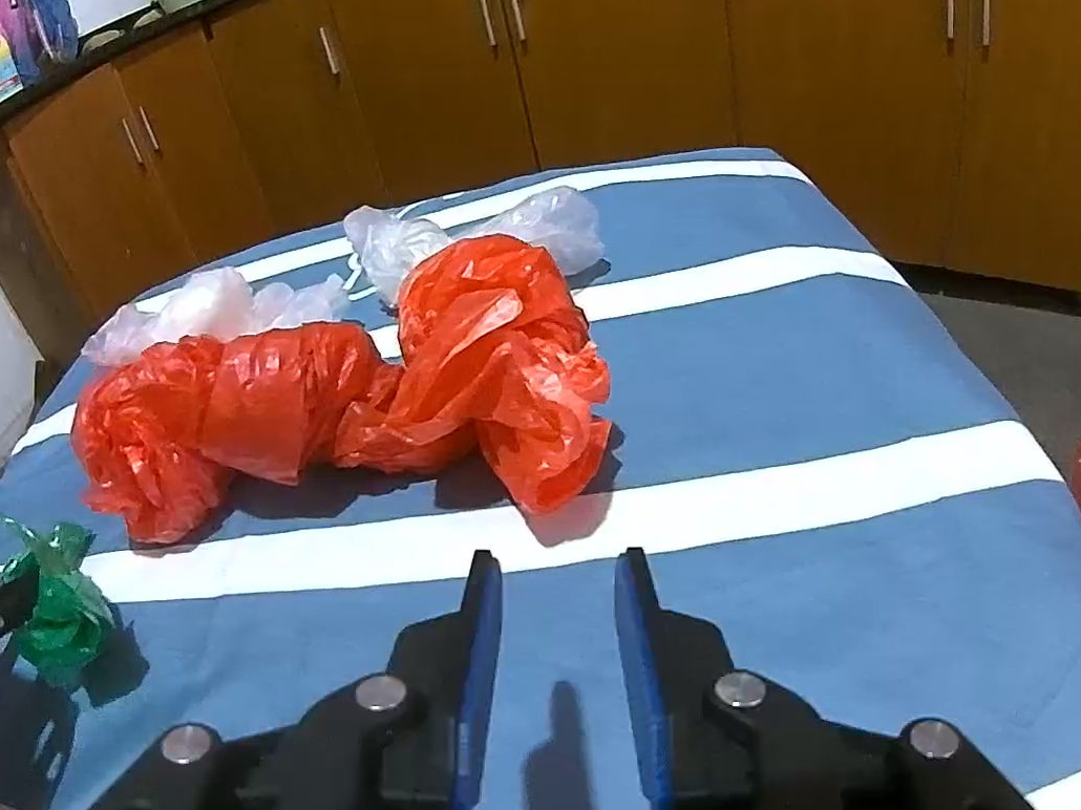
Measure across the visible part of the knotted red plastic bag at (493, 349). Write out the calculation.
True span: about 7.7 cm
Edges: (469, 450), (520, 242)
Apparent span = sqrt((520 - 469)^2 + (450 - 242)^2) = 214 px
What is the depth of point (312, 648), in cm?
19.6
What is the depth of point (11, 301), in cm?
124.2
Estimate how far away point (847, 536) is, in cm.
19.0
